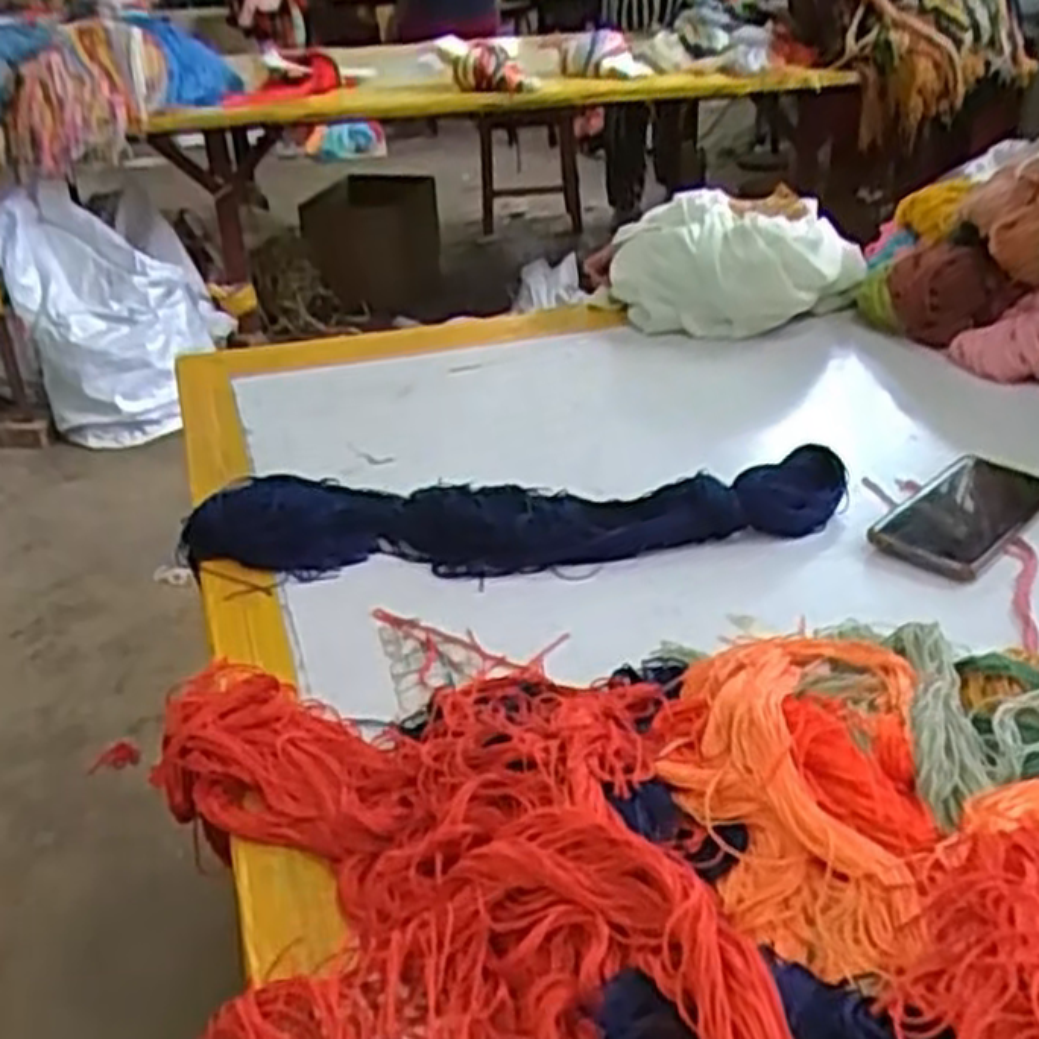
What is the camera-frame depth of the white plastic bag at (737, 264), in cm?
111.3
